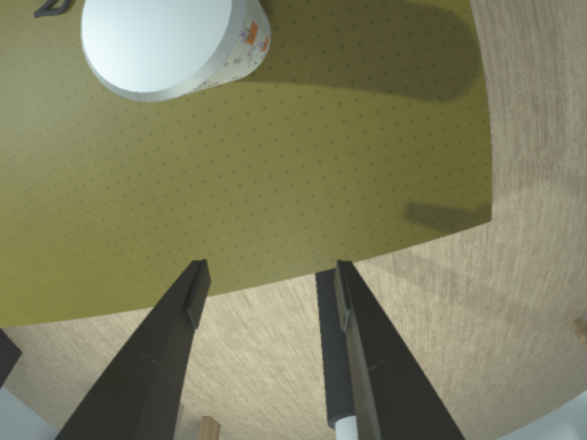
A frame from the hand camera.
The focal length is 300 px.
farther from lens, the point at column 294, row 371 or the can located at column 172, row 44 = The point at column 294, row 371
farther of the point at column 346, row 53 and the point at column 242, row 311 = The point at column 242, row 311
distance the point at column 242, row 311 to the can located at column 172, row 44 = 119.5cm
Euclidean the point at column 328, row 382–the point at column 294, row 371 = 105.3cm
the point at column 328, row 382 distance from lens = 47.8cm
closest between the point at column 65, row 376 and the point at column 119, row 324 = The point at column 119, row 324
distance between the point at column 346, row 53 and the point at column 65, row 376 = 269.4cm
